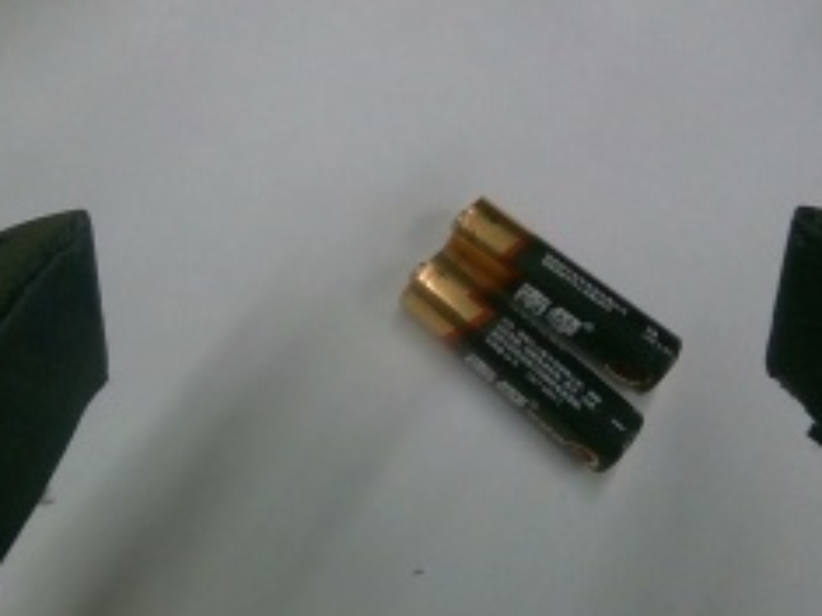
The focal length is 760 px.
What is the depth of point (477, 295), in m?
0.150
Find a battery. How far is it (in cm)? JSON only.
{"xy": [543, 379], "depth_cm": 14.3}
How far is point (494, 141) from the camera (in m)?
0.182
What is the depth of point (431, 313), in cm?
15.0
